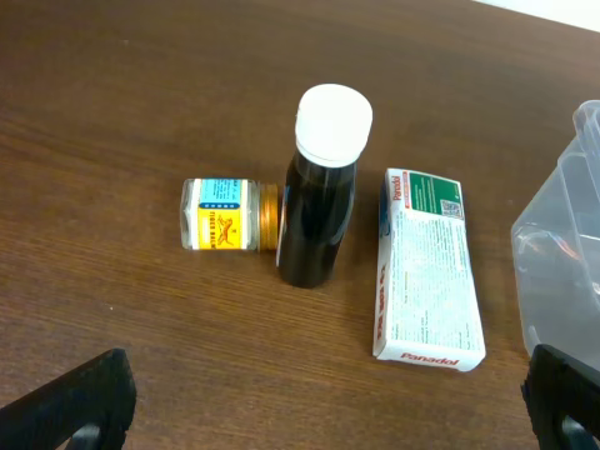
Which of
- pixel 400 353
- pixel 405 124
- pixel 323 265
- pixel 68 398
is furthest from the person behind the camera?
pixel 405 124

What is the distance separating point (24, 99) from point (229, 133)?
0.145 metres

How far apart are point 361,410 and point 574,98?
0.401m

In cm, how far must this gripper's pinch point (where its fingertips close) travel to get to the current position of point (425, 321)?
12.2

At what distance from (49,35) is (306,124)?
0.309m

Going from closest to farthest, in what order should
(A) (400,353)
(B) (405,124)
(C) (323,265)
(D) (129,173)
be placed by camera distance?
1. (A) (400,353)
2. (C) (323,265)
3. (D) (129,173)
4. (B) (405,124)

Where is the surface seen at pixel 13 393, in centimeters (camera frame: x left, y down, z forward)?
(12.7, 7.5, 18.9)

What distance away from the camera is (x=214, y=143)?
300mm

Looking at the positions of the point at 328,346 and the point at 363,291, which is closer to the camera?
the point at 328,346

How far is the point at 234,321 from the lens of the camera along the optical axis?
0.719 ft

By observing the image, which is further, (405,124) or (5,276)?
(405,124)

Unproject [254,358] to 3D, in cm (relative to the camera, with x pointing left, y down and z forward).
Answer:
(2.3, 6.8, 20.9)

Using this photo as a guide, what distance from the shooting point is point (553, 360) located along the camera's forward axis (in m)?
0.081

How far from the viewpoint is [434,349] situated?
0.639 ft

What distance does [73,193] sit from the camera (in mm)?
258

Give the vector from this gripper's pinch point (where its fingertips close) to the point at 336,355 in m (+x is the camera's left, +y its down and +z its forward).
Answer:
(-0.013, 0.035, 0.119)

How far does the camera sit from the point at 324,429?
191 mm

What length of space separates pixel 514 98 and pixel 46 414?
0.437 m

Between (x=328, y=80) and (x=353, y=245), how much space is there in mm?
179

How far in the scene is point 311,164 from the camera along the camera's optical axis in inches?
6.58

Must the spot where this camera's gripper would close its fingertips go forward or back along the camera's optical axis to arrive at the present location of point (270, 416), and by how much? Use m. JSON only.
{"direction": "forward", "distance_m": 0.098}

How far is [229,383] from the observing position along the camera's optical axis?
20.0 centimetres

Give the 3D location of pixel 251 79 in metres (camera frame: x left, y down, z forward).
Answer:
(0.041, -0.125, 0.352)

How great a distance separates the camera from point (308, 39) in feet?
1.327

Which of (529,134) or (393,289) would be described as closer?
(393,289)

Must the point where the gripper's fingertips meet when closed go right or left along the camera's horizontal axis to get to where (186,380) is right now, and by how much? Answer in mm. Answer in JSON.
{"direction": "left", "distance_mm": 61}

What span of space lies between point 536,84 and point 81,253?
0.444 metres
